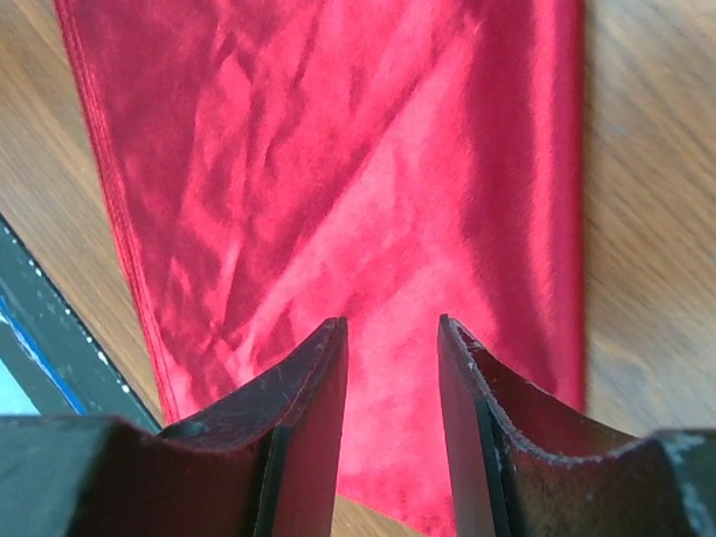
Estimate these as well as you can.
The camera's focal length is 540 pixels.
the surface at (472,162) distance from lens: 17 centimeters
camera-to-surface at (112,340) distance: 33 centimeters
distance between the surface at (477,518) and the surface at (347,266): 14 centimeters
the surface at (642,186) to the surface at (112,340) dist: 30 centimeters
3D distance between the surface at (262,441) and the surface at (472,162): 13 centimeters
